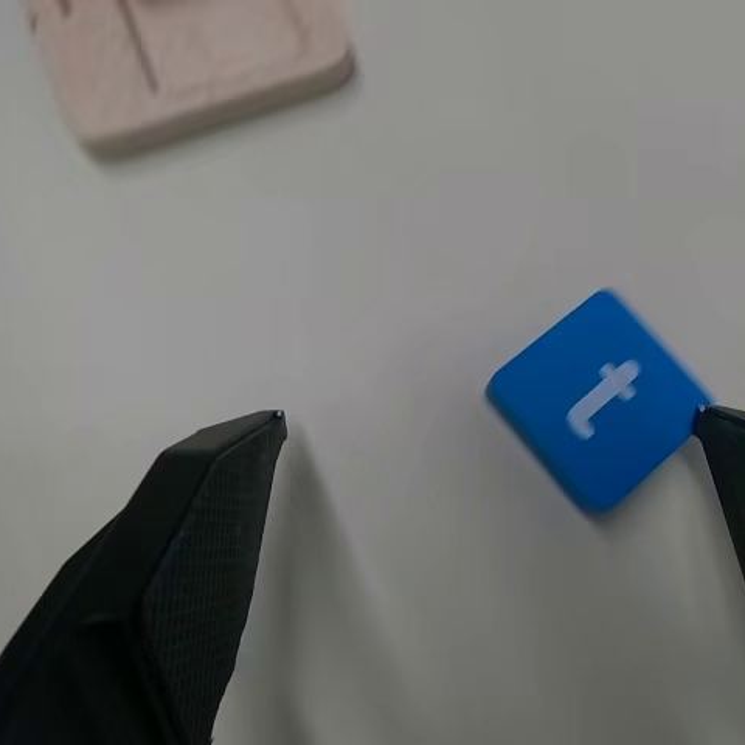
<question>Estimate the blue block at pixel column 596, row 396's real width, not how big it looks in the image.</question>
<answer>About 3.0cm.</answer>
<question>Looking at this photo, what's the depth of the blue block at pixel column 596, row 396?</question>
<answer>Roughly 10.6cm.</answer>
